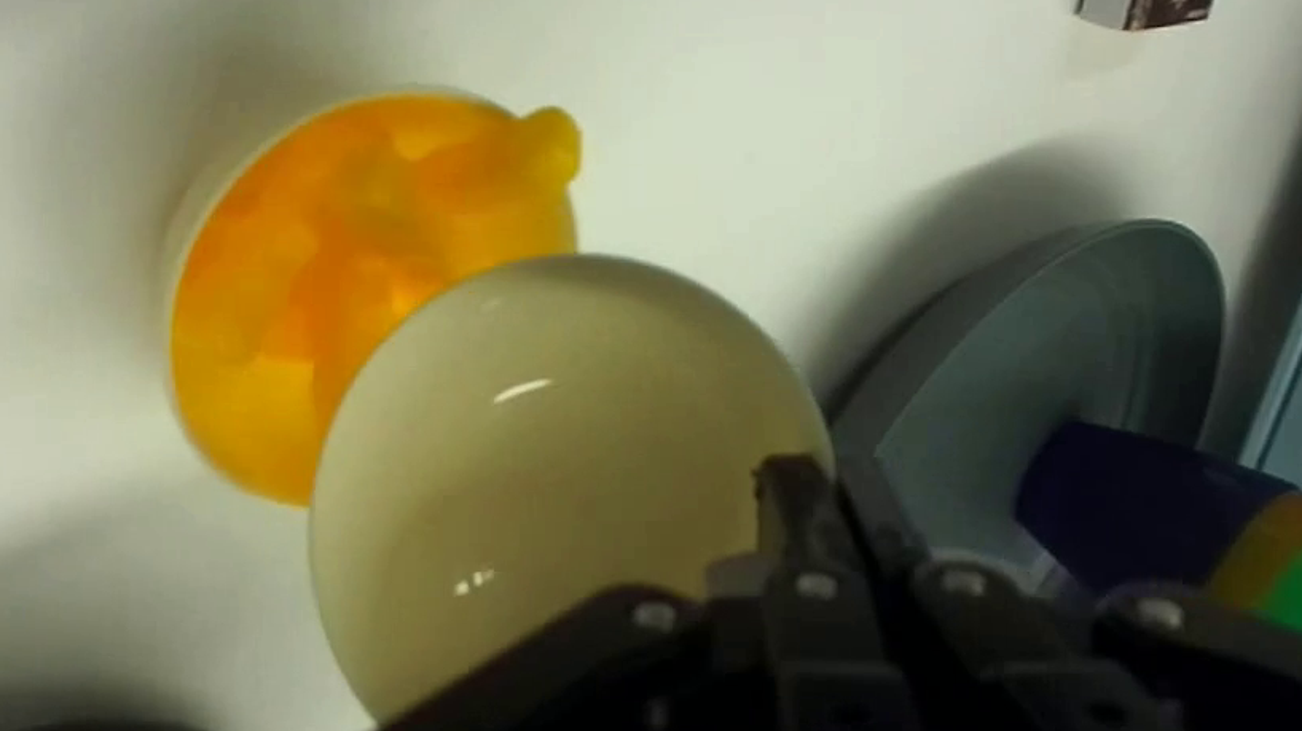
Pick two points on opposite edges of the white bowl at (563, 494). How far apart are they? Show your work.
True size ≈ 7.8 cm
Edge pixels: (309, 548), (785, 356)
Size in pixels = √((785 − 309)² + (548 − 356)²) = 513 px
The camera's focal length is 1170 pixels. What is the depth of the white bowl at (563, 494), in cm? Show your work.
Distance from the camera = focal length × true size / size in pixels = 1170 × 7.8 / 513 = 17.8 cm
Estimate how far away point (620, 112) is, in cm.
27.6
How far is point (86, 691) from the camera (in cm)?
25.9
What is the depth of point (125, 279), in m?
0.221
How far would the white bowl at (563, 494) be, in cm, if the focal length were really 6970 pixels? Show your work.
Distance from the camera = focal length × true size / size in pixels = 6970 × 7.8 / 513 = 106.0 cm
